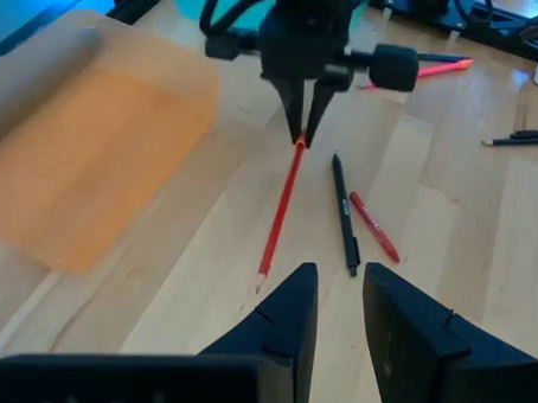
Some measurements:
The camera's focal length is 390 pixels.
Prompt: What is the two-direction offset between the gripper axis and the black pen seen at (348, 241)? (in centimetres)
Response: Right: 3.0 centimetres / down: 9.6 centimetres

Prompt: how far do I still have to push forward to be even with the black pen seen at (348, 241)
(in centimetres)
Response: Roughly 25.2 centimetres

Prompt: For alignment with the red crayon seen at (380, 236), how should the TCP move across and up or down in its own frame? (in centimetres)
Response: Right: 6.4 centimetres / down: 9.5 centimetres

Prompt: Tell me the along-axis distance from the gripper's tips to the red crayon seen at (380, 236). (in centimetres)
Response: Roughly 26.2 centimetres

